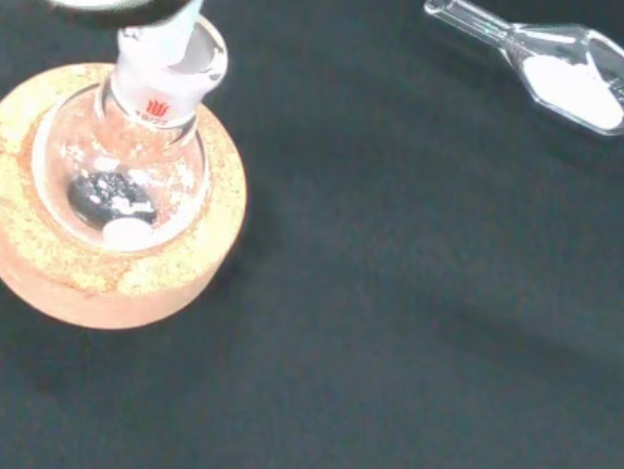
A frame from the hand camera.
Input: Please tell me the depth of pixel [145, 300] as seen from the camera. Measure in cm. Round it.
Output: The depth is 27 centimetres.
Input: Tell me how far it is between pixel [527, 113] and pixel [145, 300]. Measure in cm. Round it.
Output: They're about 19 centimetres apart.
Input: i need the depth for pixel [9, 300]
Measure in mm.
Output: About 278 millimetres.
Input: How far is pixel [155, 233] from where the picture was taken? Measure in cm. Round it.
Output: Approximately 27 centimetres.
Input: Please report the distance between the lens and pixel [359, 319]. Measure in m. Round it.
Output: It's 0.32 metres away.
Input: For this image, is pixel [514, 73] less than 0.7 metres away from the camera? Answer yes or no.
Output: yes
